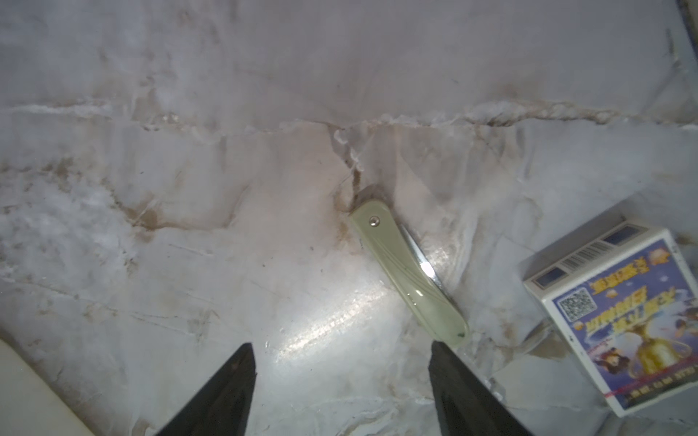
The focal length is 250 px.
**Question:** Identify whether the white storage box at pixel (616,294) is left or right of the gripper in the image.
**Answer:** right

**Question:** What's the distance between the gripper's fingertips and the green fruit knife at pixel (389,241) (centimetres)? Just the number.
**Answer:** 6.1

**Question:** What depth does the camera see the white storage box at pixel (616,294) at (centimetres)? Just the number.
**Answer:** 12.1

